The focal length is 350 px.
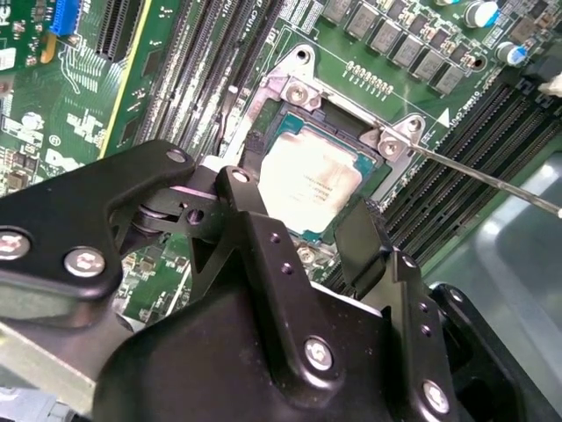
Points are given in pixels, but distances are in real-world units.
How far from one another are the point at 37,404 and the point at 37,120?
181 millimetres

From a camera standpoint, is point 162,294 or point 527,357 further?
point 162,294

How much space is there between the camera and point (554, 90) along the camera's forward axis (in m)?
0.125

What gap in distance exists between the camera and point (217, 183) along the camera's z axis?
113 millimetres

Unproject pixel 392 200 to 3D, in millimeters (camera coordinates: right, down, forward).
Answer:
(55, -4, 170)

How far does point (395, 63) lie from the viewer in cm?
13.6

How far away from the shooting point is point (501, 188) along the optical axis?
10.5 cm

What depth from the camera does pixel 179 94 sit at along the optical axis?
0.145m

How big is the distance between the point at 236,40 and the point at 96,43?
5.7 cm

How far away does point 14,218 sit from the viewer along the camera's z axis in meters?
0.061

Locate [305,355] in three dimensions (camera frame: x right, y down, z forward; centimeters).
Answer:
(0.4, 2.6, 6.1)

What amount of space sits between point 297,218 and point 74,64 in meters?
0.117

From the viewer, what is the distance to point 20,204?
65mm

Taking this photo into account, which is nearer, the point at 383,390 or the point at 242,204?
the point at 383,390

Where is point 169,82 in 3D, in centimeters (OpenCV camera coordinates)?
(-4.5, -5.2, 14.2)

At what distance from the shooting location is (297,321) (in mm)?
67

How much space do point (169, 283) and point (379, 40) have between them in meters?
0.168

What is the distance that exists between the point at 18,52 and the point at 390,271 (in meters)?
0.143

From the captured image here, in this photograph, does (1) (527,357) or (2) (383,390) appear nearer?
(2) (383,390)

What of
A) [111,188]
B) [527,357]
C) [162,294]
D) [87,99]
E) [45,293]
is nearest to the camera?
[45,293]

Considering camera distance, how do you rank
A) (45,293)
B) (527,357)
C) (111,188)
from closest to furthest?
(45,293) → (111,188) → (527,357)

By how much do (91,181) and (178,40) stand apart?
8.1cm

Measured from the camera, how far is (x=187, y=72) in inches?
5.54
